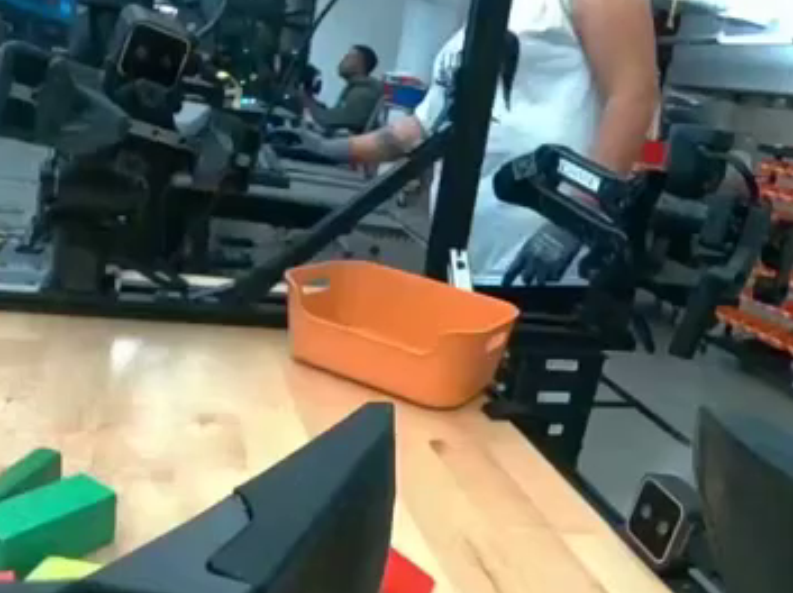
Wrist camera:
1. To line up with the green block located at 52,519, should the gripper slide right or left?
left
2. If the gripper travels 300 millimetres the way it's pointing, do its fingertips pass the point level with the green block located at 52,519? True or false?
true
